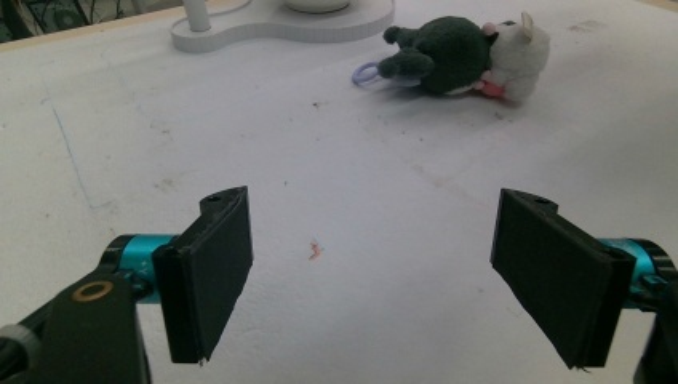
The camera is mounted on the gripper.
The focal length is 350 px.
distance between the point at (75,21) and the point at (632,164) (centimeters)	184.4
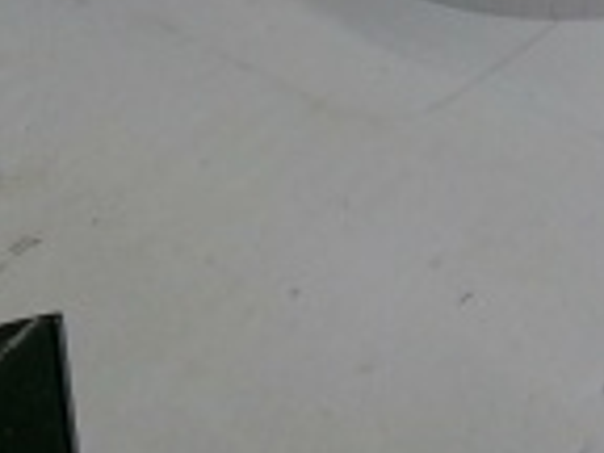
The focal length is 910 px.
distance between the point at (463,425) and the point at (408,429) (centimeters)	1.2
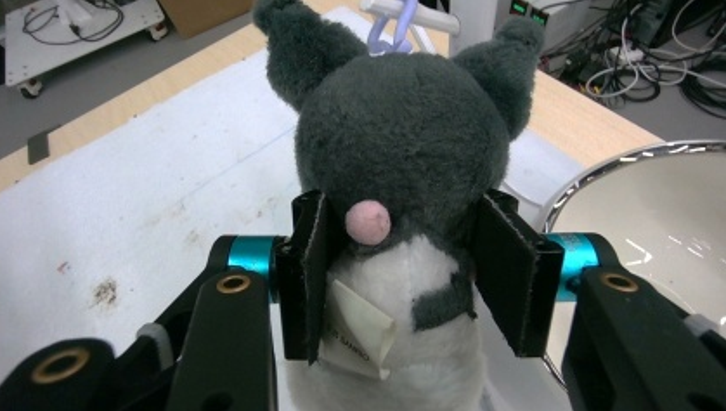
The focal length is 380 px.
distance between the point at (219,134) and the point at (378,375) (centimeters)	31.4
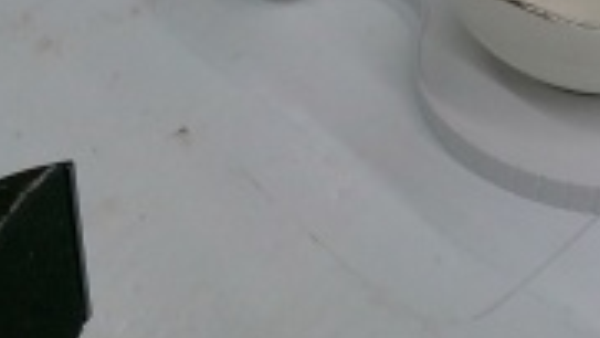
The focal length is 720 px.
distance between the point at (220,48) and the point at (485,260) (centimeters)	18.5
